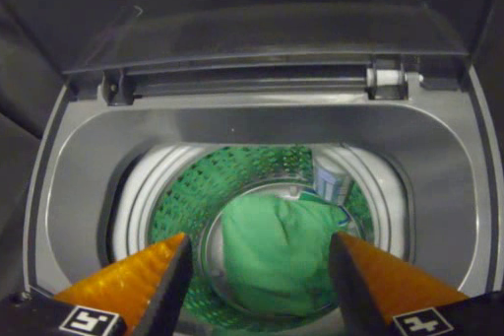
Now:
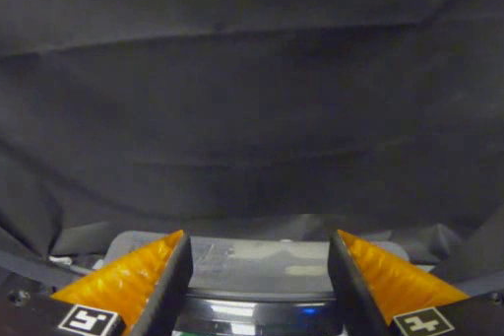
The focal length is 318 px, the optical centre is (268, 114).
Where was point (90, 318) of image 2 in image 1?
on the gripper
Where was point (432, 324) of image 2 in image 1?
on the gripper
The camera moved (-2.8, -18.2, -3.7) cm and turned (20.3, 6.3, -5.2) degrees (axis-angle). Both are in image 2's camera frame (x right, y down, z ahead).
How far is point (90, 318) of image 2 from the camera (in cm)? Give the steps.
Same point in image 1: it moves with the camera, so can't triangulate
Depth by eye ~ 6.1 cm
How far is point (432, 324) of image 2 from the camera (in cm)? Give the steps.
Same point in image 1: it moves with the camera, so can't triangulate
Depth by eye ~ 5.9 cm
